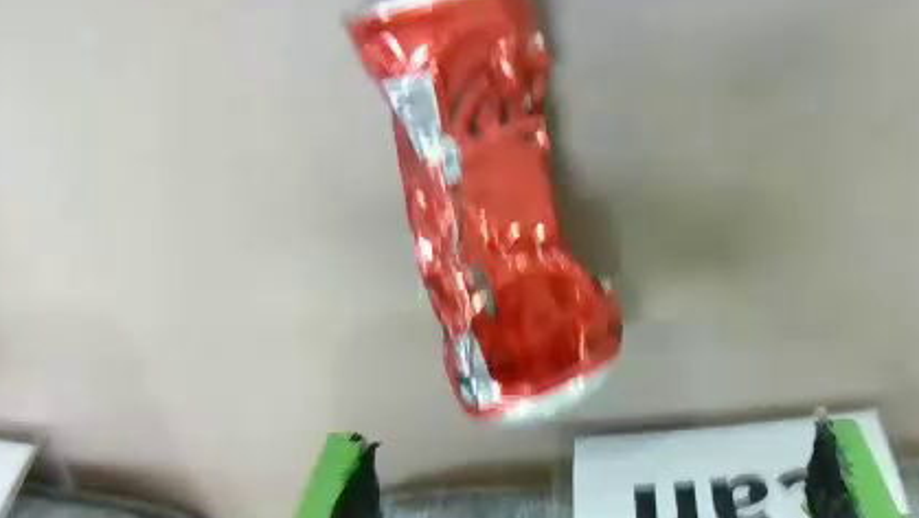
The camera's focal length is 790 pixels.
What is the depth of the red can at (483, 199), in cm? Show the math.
Physical size ≈ 4.4 cm
Opposite edges: (408, 221), (553, 180)
Apparent size = √((553 − 408)² + (221 − 180)²) = 151 px
Distance = focal length × physical size / apparent size = 790 × 4.4 / 151 = 23.0 cm
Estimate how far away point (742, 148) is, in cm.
24.8
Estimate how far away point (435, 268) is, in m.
0.220
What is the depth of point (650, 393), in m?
0.274
